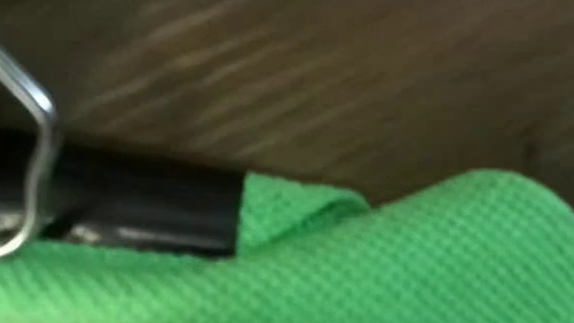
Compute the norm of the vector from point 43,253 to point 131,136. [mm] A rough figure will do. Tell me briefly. ~26 millimeters
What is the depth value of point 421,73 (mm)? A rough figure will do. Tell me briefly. Approximately 130 millimeters.
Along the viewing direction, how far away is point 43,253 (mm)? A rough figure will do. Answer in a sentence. It's 137 millimeters away.
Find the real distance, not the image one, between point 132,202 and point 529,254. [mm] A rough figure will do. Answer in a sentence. They're about 73 millimeters apart.
